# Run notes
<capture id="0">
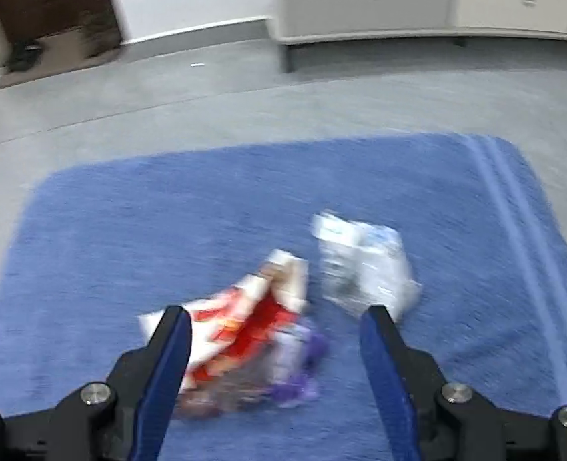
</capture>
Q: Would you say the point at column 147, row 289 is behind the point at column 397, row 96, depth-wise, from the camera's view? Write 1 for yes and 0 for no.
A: 0
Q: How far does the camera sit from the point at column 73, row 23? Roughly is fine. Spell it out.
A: one hundred eighty-seven centimetres
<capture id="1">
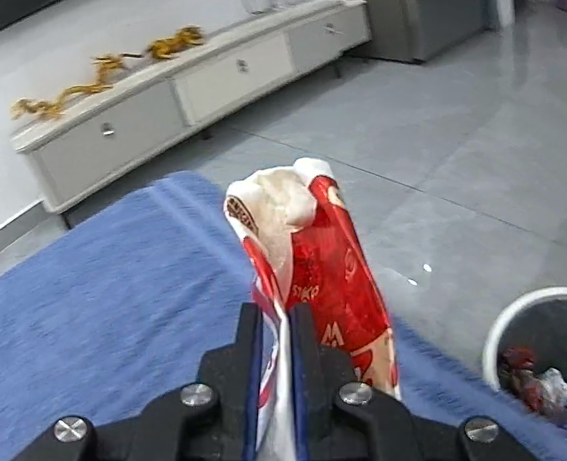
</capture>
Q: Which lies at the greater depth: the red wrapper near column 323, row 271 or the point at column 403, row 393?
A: the point at column 403, row 393
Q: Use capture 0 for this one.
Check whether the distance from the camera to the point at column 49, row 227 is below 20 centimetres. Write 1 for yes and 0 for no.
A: 0
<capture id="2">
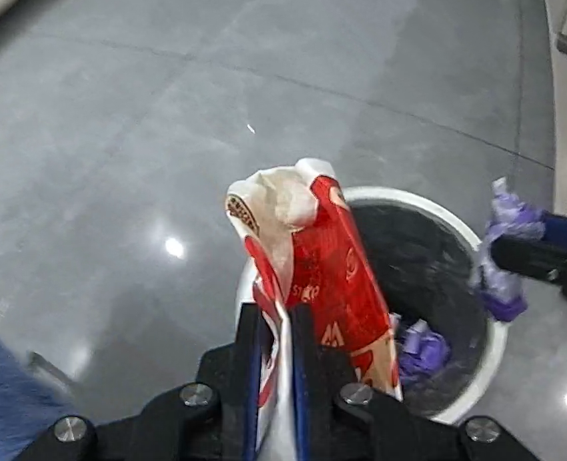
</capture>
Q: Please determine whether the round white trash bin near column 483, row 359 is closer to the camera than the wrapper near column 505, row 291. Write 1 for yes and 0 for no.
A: 0
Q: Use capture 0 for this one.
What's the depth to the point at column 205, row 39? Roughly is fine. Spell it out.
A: one hundred fifty-two centimetres
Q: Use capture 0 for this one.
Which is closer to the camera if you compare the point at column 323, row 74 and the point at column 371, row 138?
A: the point at column 371, row 138
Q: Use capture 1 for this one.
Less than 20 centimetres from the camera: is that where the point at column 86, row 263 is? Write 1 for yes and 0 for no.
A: 0
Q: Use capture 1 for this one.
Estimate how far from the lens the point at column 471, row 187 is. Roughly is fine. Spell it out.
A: one hundred fourteen centimetres
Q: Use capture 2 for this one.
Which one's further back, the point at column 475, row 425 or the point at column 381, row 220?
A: the point at column 381, row 220
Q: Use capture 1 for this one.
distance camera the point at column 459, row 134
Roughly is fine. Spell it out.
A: one hundred thirty-eight centimetres
